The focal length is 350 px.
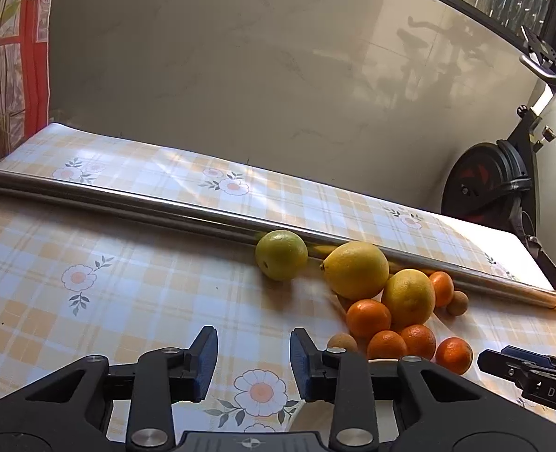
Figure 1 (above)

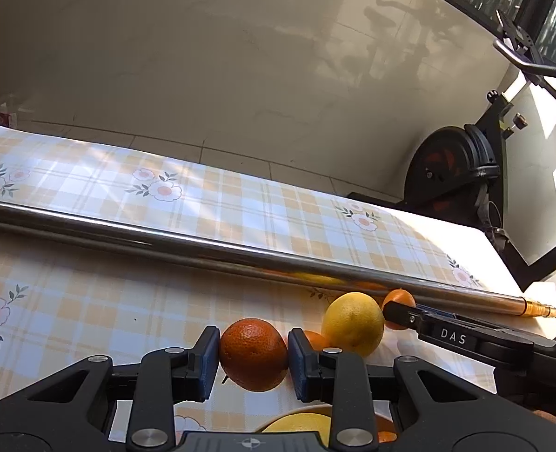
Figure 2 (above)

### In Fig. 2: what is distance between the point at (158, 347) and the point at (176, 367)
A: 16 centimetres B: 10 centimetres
A

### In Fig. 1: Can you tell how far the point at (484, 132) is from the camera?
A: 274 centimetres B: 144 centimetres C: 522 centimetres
B

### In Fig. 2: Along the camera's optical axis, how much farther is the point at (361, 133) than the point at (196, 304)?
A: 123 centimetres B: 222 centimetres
A

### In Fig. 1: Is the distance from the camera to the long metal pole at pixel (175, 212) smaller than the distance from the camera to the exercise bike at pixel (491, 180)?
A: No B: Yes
B

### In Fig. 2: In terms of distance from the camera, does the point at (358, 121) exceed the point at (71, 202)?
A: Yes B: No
A

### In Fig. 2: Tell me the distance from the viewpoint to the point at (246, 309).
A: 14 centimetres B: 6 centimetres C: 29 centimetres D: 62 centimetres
C

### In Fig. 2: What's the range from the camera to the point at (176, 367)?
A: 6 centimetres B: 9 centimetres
B

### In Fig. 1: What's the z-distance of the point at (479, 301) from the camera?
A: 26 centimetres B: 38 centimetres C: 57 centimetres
B

